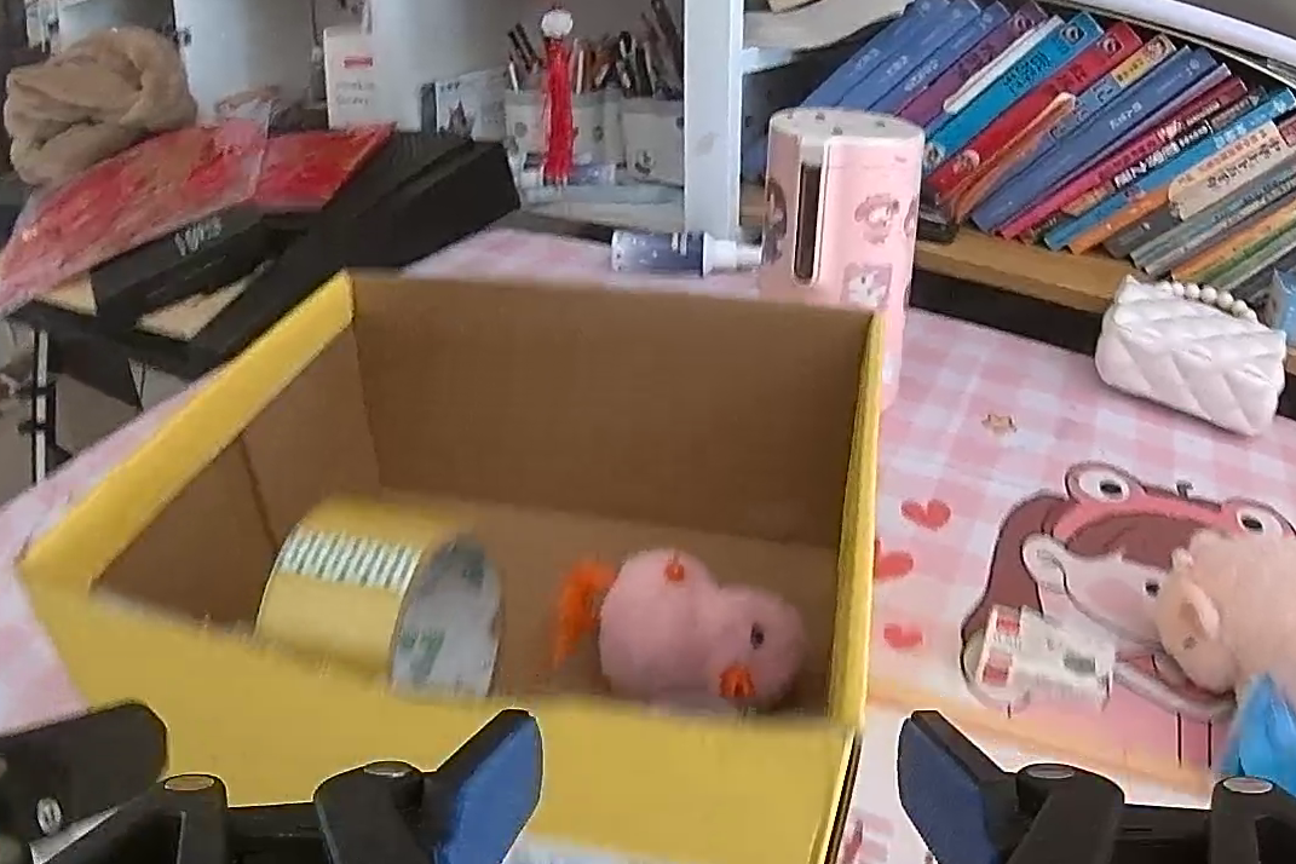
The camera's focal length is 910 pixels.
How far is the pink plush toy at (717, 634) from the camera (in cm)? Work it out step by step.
True size ≈ 8.9 cm
Opposite edges: (560, 609), (803, 649)
Size in pixels = √((803 - 560)² + (649 - 609)²) = 246 px
Depth = focal length · true size / size in pixels = 910 · 8.9 / 246 = 32.9 cm
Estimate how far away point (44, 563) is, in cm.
21.1
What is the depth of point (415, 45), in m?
0.824
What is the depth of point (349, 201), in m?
0.683
